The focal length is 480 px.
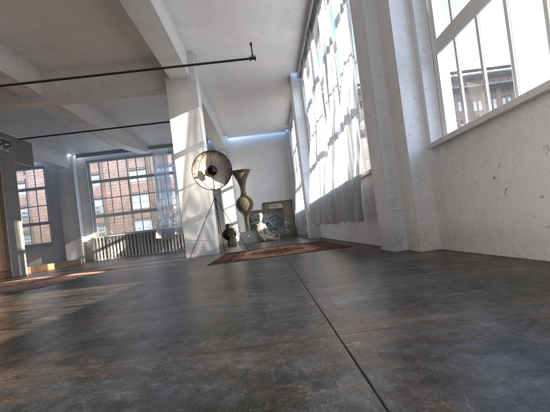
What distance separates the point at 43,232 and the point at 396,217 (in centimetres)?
1680

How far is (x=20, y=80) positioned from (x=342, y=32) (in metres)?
6.01

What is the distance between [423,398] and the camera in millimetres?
866

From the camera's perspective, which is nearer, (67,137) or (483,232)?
(483,232)

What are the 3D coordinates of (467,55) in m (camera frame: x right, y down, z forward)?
(1.19, -1.12, 3.30)

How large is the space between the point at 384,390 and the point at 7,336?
1.98 metres

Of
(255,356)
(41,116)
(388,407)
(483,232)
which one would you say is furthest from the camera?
(41,116)

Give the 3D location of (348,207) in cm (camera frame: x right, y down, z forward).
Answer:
(63, -11, 566)

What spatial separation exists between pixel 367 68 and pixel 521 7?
194 cm

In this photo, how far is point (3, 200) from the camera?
10.7 meters

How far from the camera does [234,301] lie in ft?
7.87

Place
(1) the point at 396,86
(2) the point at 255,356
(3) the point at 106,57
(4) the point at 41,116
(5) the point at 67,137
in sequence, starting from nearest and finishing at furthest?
(2) the point at 255,356 → (1) the point at 396,86 → (3) the point at 106,57 → (4) the point at 41,116 → (5) the point at 67,137

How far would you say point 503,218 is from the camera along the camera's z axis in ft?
9.34

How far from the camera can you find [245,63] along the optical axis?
10.2m

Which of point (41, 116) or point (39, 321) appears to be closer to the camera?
point (39, 321)

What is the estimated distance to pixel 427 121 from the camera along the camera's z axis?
153 inches

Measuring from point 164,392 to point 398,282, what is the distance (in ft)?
4.94

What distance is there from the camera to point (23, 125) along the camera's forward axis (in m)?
12.8

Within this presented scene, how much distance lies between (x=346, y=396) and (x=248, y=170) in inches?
558

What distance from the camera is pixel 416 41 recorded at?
3.92 m

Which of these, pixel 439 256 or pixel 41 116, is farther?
pixel 41 116

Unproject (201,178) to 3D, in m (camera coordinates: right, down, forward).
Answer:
(-1.72, -0.69, 8.74)

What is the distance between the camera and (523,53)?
263 centimetres
